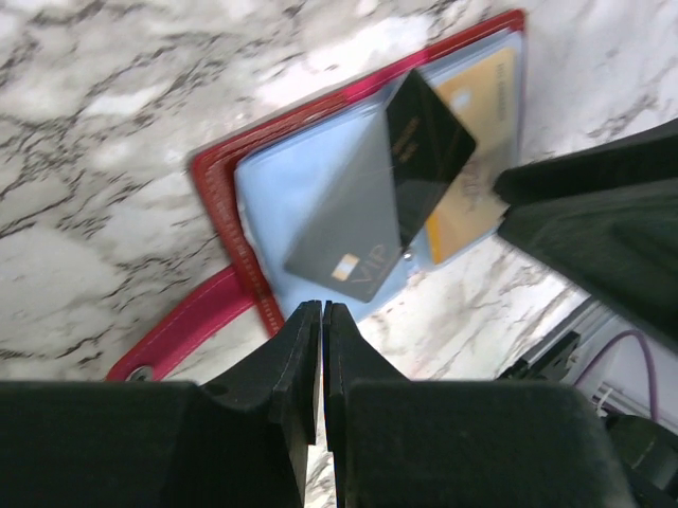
> Which direction in the picture, left or right, would the gold card at pixel (x=477, y=126) travel if it were pushed directly away from the gripper?
A. left B. right
B
> Should a hand pushing the gold card at pixel (x=477, y=126) toward the gripper rest on its left side, camera's view?
A. yes B. no
B
